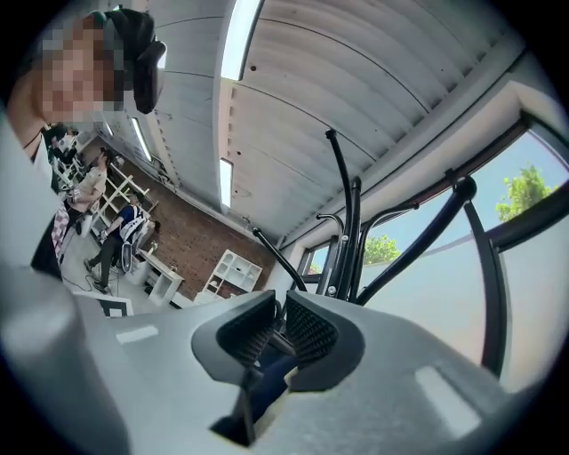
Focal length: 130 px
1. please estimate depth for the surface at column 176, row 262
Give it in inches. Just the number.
108.7
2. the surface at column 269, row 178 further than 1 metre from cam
Yes.
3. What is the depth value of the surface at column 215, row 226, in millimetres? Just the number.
3397
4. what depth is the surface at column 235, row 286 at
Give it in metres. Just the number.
2.929
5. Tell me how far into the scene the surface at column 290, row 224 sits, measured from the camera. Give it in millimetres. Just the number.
2915
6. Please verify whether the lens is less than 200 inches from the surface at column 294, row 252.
Yes.
